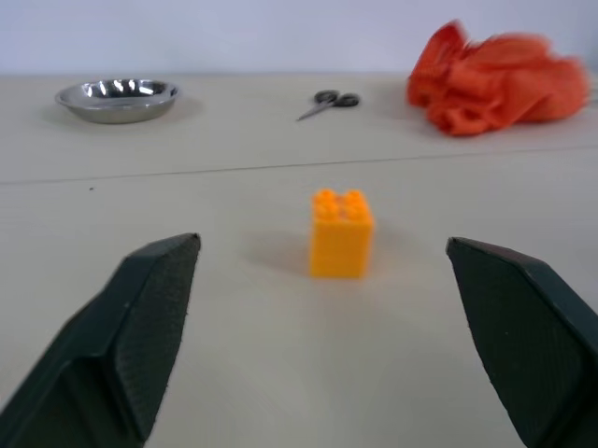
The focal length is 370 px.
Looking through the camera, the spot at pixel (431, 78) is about 53 centimetres away.
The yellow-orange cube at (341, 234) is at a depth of 21 centimetres.
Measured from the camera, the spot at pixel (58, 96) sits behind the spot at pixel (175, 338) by 39 centimetres.
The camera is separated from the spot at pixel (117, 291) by 7 centimetres.
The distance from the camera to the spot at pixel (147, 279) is 7 centimetres.
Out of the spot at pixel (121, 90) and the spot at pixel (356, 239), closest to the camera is the spot at pixel (356, 239).
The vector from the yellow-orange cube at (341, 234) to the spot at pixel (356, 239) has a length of 1 centimetre.
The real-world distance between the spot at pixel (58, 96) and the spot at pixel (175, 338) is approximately 51 centimetres.
